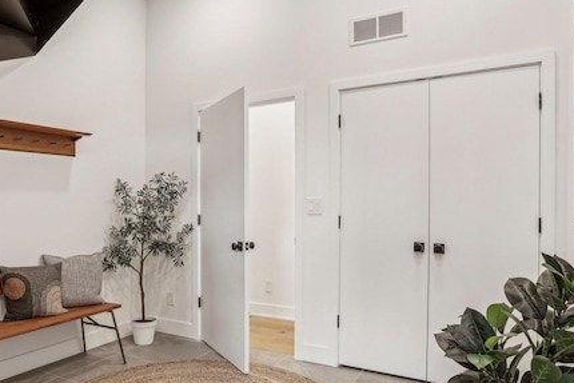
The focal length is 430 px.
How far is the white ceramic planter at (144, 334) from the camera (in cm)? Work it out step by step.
Endpoints: (144, 319), (144, 346)
True size ≈ 23.6 cm
Size in the image = 346 - 319 = 27 px
Depth = focal length × true size / size in the image = 430 × 23.6 / 27 = 375.9 cm
